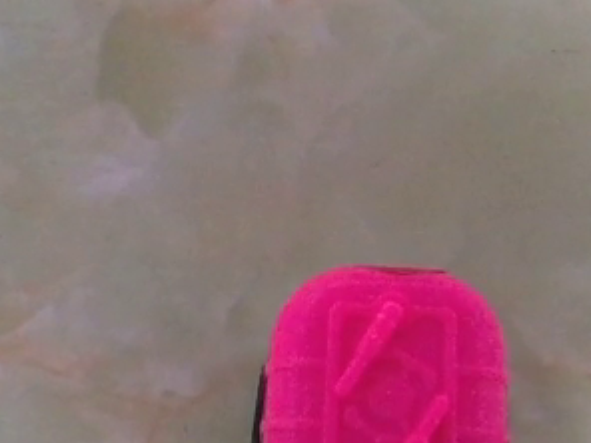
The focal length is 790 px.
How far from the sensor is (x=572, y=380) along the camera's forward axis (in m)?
0.11

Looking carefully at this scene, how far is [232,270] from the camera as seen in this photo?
11.3 cm

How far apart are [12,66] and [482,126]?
0.231ft

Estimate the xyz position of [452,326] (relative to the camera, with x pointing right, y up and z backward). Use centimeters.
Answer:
(1.6, -1.1, -7.8)

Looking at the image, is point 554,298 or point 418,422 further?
point 554,298

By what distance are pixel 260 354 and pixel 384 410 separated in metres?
0.04

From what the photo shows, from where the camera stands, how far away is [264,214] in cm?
11.4

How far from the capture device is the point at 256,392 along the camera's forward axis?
109mm

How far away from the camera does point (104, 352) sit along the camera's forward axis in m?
0.11

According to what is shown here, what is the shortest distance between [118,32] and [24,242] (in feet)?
0.11

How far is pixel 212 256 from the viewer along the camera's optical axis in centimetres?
11.3

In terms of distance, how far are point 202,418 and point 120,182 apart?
3.6 cm

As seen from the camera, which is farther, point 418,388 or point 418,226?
point 418,226

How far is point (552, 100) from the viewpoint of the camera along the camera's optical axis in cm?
11.7

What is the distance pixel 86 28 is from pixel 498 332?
78 mm

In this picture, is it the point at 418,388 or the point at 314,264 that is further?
the point at 314,264

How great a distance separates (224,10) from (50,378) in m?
0.06

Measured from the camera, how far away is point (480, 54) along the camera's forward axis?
11.9cm

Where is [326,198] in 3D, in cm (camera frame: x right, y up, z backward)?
(0.5, 0.3, -11.5)

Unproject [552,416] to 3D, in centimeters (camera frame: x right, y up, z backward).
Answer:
(3.6, -2.7, -10.7)

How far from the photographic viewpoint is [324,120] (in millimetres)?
117
